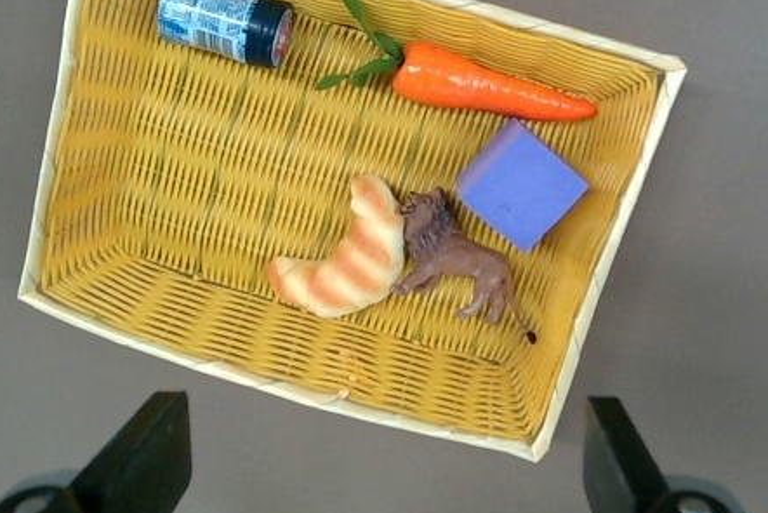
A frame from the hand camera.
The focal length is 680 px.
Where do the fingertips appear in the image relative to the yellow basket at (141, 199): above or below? below
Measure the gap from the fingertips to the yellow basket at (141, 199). 0.415 m
